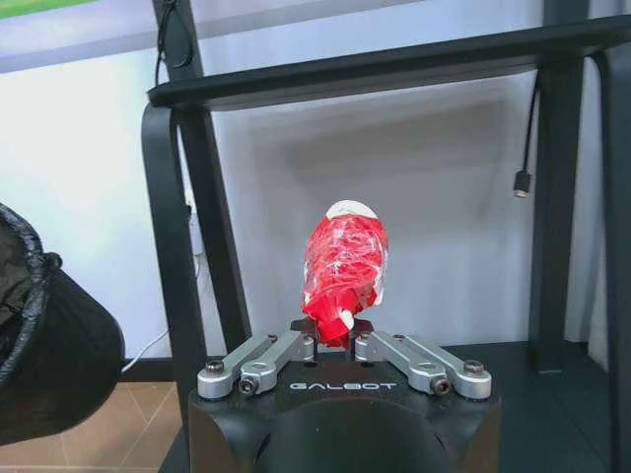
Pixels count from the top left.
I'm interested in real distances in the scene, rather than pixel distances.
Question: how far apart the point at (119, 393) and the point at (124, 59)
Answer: In the real scene, the point at (119, 393) and the point at (124, 59) are separated by 27.6 inches, point to point.

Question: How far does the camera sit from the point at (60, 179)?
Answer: The point at (60, 179) sits 30.5 inches from the camera.

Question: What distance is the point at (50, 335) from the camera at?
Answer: From where the picture was taken, the point at (50, 335) is about 14.0 inches away.

